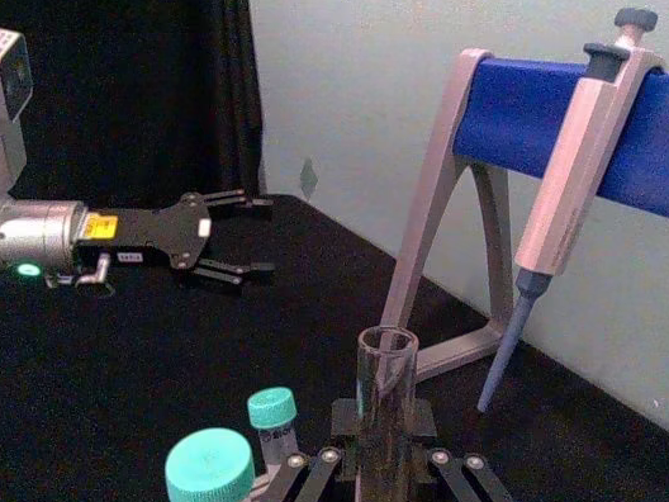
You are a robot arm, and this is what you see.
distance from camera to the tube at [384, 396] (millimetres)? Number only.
138
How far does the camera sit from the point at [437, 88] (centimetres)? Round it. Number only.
54
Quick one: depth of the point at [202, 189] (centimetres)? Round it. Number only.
105
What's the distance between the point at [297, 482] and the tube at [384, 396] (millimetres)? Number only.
32
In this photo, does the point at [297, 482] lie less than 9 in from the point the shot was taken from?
yes
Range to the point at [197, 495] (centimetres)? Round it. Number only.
19
